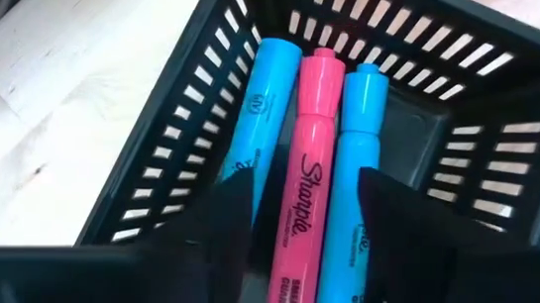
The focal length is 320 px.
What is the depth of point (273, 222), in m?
0.135
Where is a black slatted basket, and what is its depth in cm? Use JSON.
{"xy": [189, 115], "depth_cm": 10.9}
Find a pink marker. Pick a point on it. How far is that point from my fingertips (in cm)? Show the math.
Where the fingertips would meet: at (309, 183), depth ≈ 11.0 cm
Pink marker: at (307, 184), depth ≈ 11.3 cm
Ahead = object depth - fingertip depth = 11.3 - 11.0 = 0.3 cm
Right of the fingertips ≈ 0.0 cm
Down from the fingertips ≈ 0.1 cm
Distance = √(ahead² + right² + down²) = √(0.3² + 0.0² + 0.1²) = 0.3 cm
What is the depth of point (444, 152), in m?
0.136
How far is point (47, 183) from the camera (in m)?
0.141
